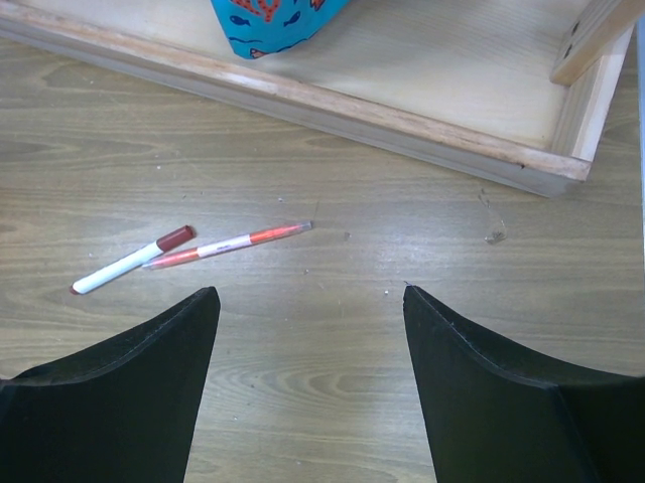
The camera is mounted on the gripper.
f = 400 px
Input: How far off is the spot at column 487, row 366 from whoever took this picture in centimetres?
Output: 7.5
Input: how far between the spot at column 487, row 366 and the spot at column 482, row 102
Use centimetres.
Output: 32.1
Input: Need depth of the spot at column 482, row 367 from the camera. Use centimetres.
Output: 7.6
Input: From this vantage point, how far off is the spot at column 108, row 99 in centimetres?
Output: 38.0
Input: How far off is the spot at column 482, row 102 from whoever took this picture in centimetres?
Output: 34.0
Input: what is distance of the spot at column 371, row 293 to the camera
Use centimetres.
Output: 33.9
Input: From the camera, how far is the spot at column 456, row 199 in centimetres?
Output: 34.0
